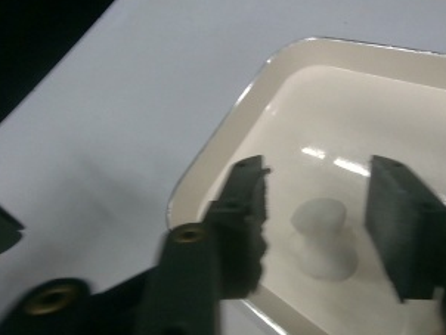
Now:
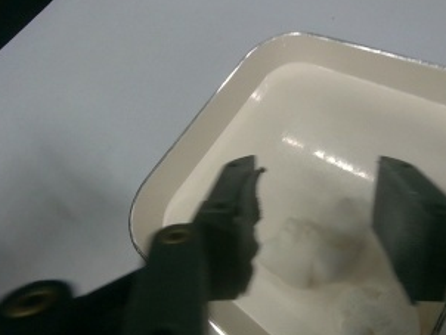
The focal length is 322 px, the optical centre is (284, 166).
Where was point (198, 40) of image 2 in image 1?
[222, 54]
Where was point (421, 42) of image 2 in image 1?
[433, 36]
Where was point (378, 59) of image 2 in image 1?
[391, 55]
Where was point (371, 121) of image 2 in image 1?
[385, 116]
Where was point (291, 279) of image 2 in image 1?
[311, 269]
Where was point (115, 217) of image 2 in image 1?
[150, 219]
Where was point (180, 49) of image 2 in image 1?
[206, 63]
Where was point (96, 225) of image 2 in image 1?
[133, 226]
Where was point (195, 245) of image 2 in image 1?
on the gripper
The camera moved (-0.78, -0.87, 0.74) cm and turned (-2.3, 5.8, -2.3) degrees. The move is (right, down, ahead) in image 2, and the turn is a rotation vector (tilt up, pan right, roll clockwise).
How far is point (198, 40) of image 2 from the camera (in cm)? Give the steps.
In image 1: (222, 54)
Lens distortion: small
Without the rotation = (222, 54) rotated by (2.3, -5.8, 2.3) degrees = (191, 33)
Disparity in x = 191 - 198 = -7 px, too small to triangulate
Depth by eye: about 24.9 cm
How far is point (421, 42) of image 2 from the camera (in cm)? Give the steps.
In image 1: (433, 36)
Lens distortion: small
Without the rotation = (433, 36) rotated by (2.3, -5.8, 2.3) degrees = (402, 32)
Disparity in x = 402 - 421 = -19 px
Pixels from centre = 402 - 284 = 118 px
Depth = (focal length * move right - pixels from centre * move ahead) / disparity = (322 * (-0.78) - 118 * 0.74) / (-19) = (-251.16 - 87.32) / (-19) = -338.48 / (-19) = 17.8 cm
